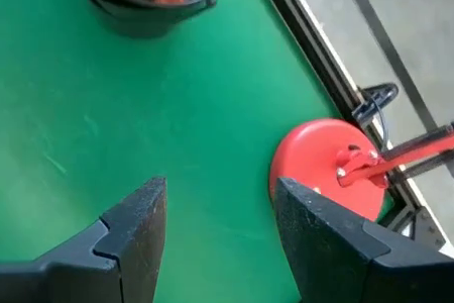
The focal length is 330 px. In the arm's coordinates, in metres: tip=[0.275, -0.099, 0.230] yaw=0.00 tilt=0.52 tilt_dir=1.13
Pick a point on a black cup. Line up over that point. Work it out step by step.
Black cup: at (140, 18)
Where the gripper would land: (153, 180)
Gap right in the picture ≈ -0.022 m
Gap up in the picture ≈ 0.130 m
Picture right, in the arm's axes = (cos(yaw), sin(yaw)) = (cos(0.00), sin(0.00)) = (1.000, 0.000)
Picture up, in the arm's axes = (-sin(yaw), cos(yaw)) = (0.000, 1.000)
Move = gap right × picture right + gap up × picture up = -0.022 × (1.000, 0.000) + 0.130 × (0.000, 1.000) = (-0.022, 0.130) m
New position = tip + move = (0.275, -0.099) + (-0.022, 0.130) = (0.253, 0.031) m
Distance to move = √((-0.022)² + 0.130²) = 0.132 m
Lined up before moving (within 0.02 m)? 0.132 ≥ 0.02, so no
